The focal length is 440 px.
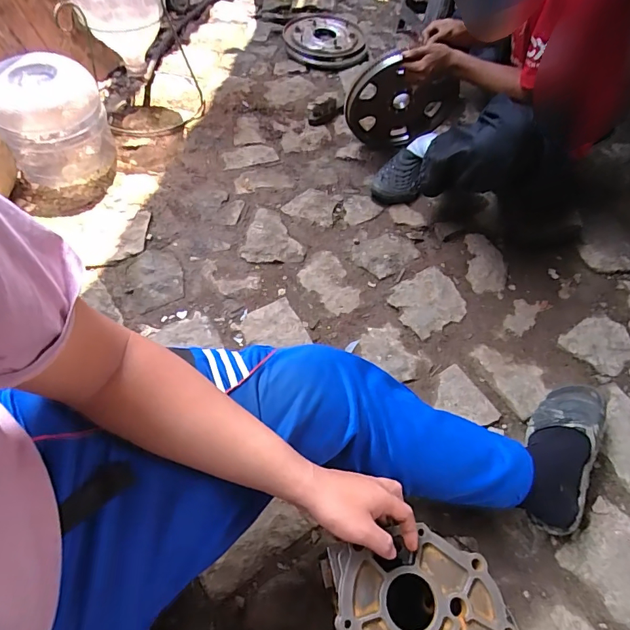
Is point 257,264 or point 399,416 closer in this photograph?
point 399,416

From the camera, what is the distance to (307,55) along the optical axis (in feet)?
5.179

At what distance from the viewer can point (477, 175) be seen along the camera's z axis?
926 millimetres

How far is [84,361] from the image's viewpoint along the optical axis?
0.389 meters

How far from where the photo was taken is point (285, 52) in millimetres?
1615

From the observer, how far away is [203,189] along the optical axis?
1.211 meters

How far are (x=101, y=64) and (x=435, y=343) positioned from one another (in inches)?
57.11

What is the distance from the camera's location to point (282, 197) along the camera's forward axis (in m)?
1.226

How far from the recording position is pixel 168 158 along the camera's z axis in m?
1.278

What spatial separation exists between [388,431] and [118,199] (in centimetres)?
96.0

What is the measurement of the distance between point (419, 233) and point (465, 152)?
29.8cm

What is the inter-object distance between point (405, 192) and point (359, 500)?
0.942m

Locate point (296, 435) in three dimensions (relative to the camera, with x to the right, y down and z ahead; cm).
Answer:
(-2.1, 14.4, 51.9)

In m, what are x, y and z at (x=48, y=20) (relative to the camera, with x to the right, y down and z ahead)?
(-0.767, -0.846, 1.255)

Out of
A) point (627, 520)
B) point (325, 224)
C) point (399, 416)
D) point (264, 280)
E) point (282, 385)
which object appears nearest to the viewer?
point (282, 385)

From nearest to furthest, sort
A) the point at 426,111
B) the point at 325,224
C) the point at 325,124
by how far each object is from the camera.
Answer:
the point at 325,224 < the point at 426,111 < the point at 325,124

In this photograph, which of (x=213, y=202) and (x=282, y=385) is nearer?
(x=282, y=385)

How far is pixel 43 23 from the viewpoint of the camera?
125.7cm

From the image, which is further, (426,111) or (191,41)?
(191,41)

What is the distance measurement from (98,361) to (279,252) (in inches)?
29.20

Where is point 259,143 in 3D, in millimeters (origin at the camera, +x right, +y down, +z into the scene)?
(-169, -526, 1335)

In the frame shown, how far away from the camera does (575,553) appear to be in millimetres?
768

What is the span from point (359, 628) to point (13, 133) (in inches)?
50.16
